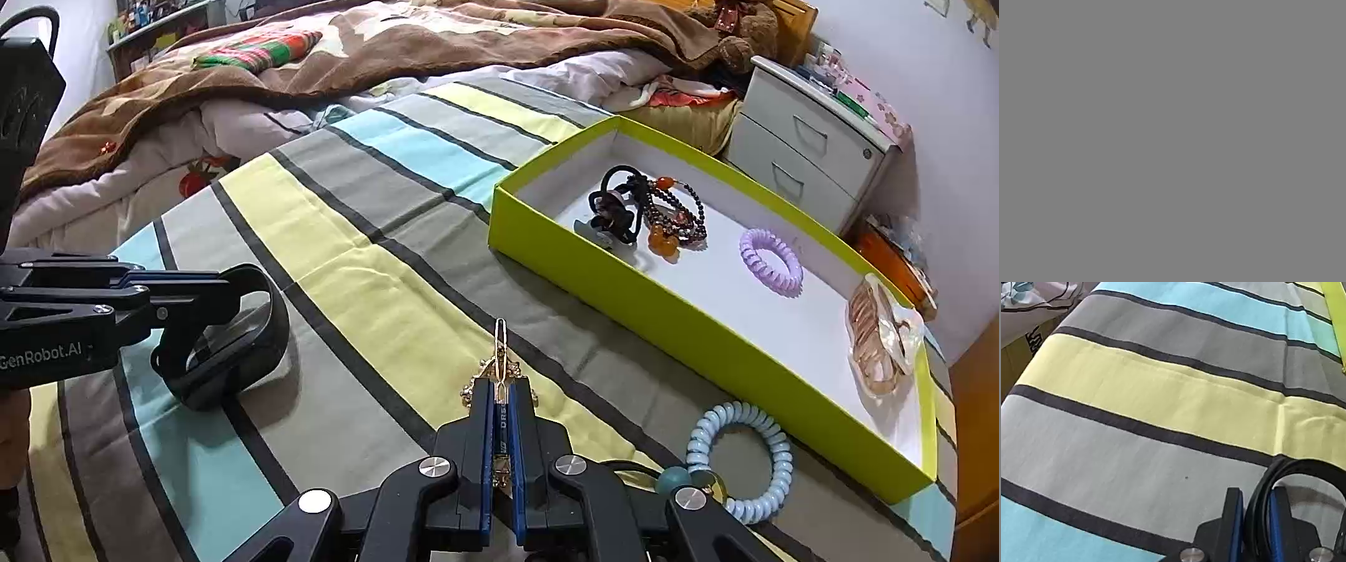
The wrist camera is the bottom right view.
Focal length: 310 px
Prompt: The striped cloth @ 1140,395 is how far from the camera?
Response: 16.2 cm.

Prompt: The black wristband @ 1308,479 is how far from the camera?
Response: 13.8 cm.

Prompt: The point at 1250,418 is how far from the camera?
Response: 15.9 cm.

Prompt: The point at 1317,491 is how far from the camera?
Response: 13.5 cm.

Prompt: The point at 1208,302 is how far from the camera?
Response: 22.1 cm.

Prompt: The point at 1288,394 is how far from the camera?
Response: 17.2 cm.

